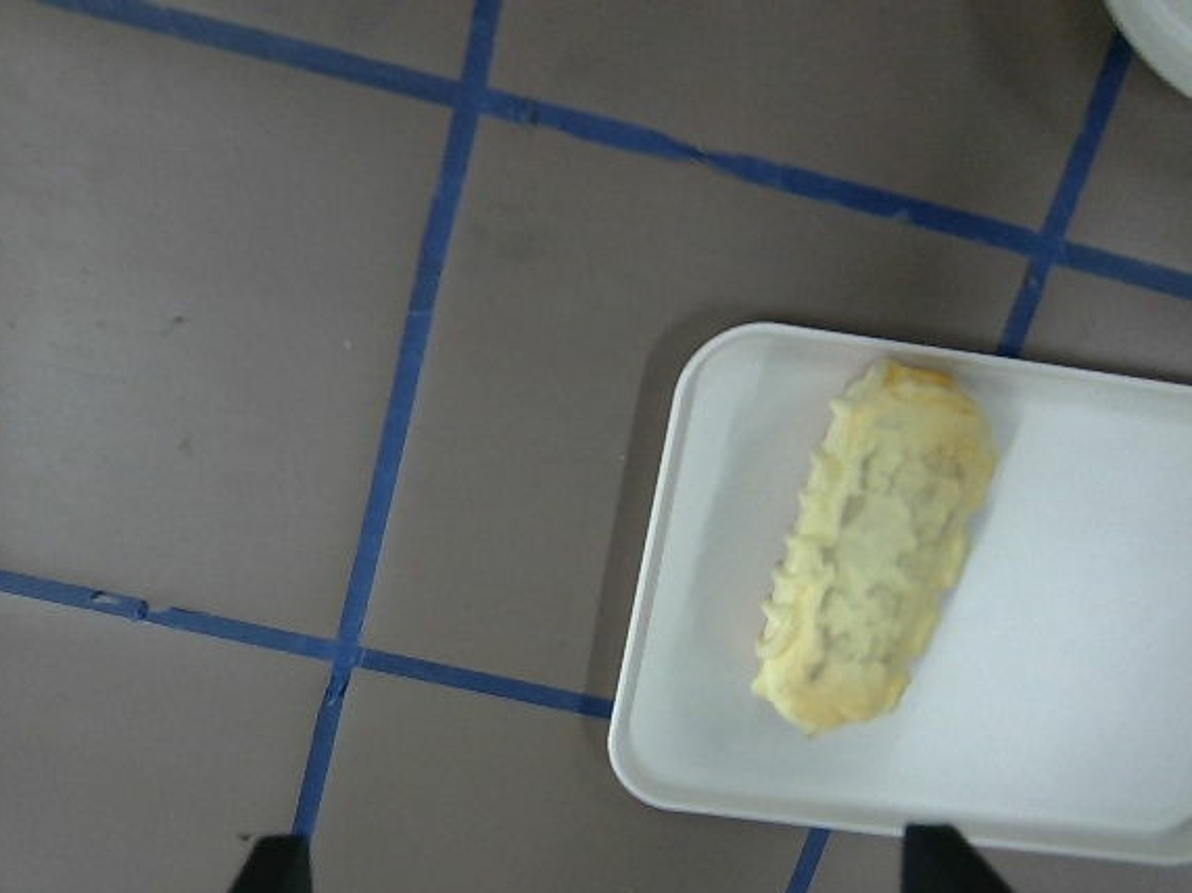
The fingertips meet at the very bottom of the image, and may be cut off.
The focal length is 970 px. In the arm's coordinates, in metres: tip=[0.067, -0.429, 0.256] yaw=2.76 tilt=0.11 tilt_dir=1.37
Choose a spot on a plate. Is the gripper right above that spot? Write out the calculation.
Plate: pixel (1036, 735)
Where the gripper would land: (544, 502)
Offset right in the picture ≈ 0.225 m
Offset up in the picture ≈ -0.118 m
Picture right, in the arm's axes = (cos(yaw), sin(yaw)) = (cos(2.76), sin(2.76)) = (-0.928, 0.372)
Picture up, in the arm's axes = (-sin(yaw), cos(yaw)) = (-0.372, -0.928)
Move = offset right × picture right + offset up × picture up = 0.225 × (-0.928, 0.372) + (-0.118) × (-0.372, -0.928) = (-0.165, 0.193) m
New position = tip + move = (0.067, -0.429) + (-0.165, 0.193) = (-0.098, -0.236) m
Distance to move = √((-0.165)² + 0.193²) = 0.254 m
Lined up (within 0.02 m)? 0.254 ≥ 0.02, so no
